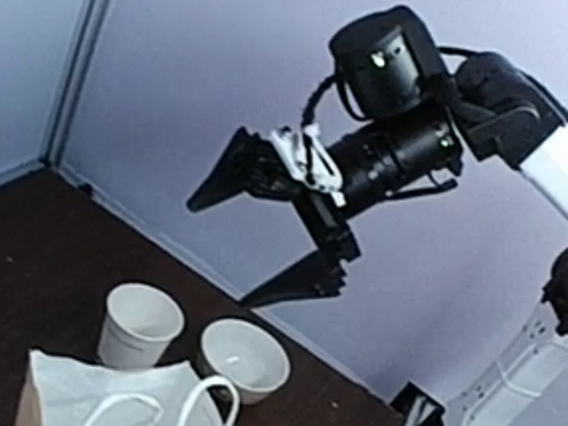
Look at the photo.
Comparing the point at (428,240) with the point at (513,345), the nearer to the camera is the point at (513,345).
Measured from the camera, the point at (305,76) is ninety-one centimetres away.
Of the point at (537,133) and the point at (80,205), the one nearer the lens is the point at (537,133).
